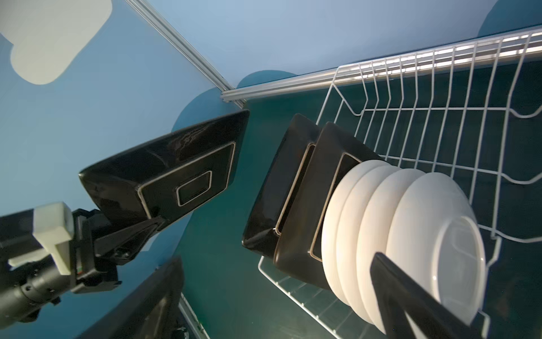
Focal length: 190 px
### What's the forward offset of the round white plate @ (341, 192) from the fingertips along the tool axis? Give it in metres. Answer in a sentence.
The gripper's remaining advance to be level with the round white plate @ (341, 192) is 0.137 m.

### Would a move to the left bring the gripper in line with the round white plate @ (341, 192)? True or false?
False.

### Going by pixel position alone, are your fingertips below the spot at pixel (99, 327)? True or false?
False.

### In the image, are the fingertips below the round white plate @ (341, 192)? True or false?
True.

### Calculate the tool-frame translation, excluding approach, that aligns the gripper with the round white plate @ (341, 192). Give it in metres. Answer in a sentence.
It's 0.092 m to the right and 0.065 m down in the gripper's frame.

